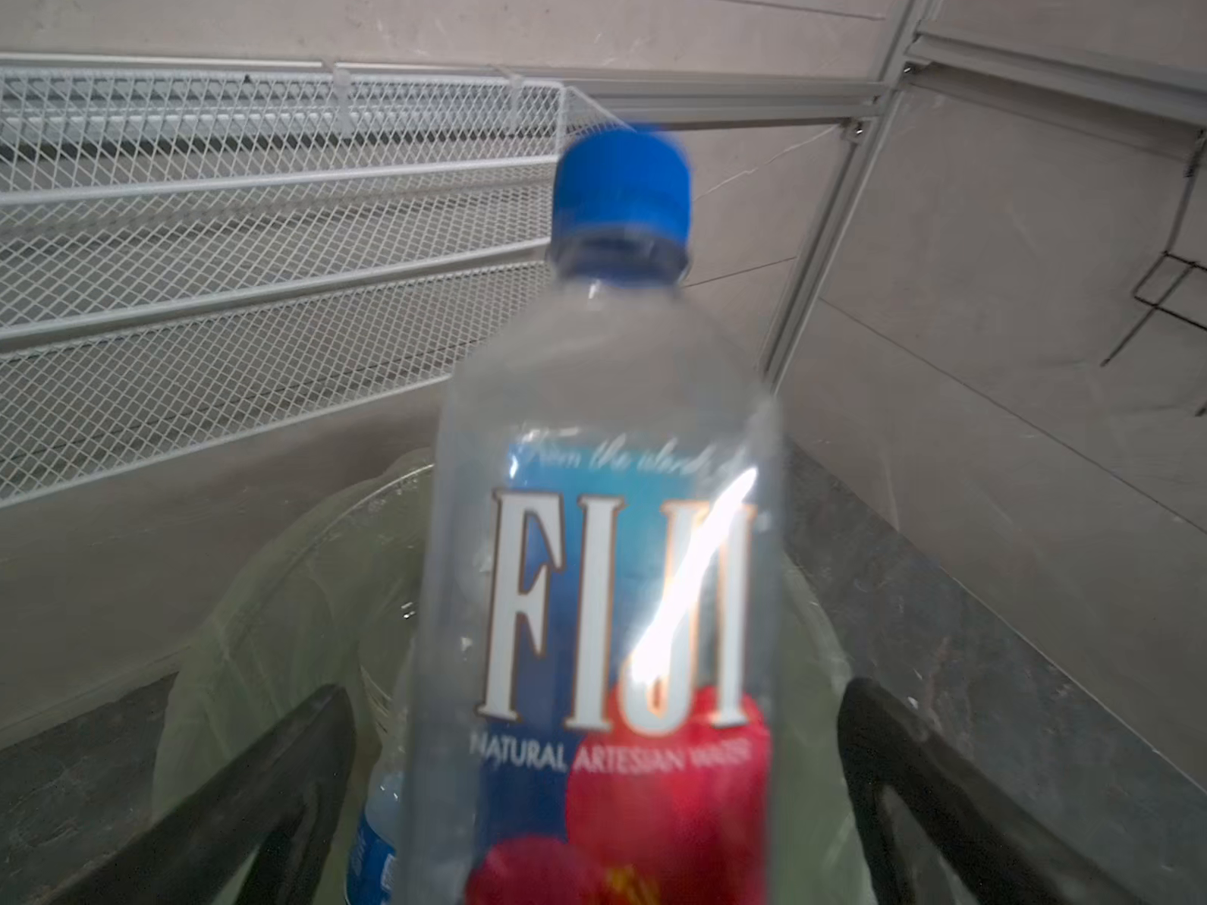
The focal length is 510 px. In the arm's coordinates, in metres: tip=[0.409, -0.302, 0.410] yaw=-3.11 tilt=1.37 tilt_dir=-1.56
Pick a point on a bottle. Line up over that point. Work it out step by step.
Bottle: pixel (605, 585)
Where the gripper would land: (599, 720)
Error right in the image ~ -0.003 m
Error up in the image ~ 0.003 m
Image right, in the arm's axes = (cos(yaw), sin(yaw)) = (cos(-3.11), sin(-3.11)) = (-1.000, -0.032)
Image up, in the arm's axes = (-sin(yaw), cos(yaw)) = (0.032, -1.000)
Move = error right * image right + error up * image up = -0.003 * (-1.000, -0.032) + 0.003 * (0.032, -1.000) = (0.003, -0.003) m
Goal = tip + move = (0.409, -0.302) + (0.003, -0.003) = (0.412, -0.305) m
Distance to move = sqrt(0.003**2 + (-0.003)**2) = 0.004 m
Lined up to begin with (within 0.02 m)? 0.004 < 0.02, so yes
